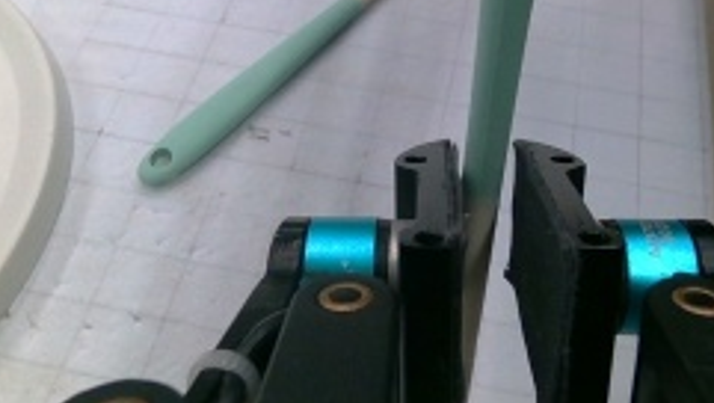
Q1. Point <484, 205> closer than 50 millimetres to the lens? Reply YES or NO.
A1. NO

Q2. What's the depth to point <463, 40>?
A2. 249 millimetres

Q3. Camera-to-point <561, 368> range?
A3. 79 millimetres

Q4. what is distance of point <490, 401> to the camera
A4. 186 millimetres

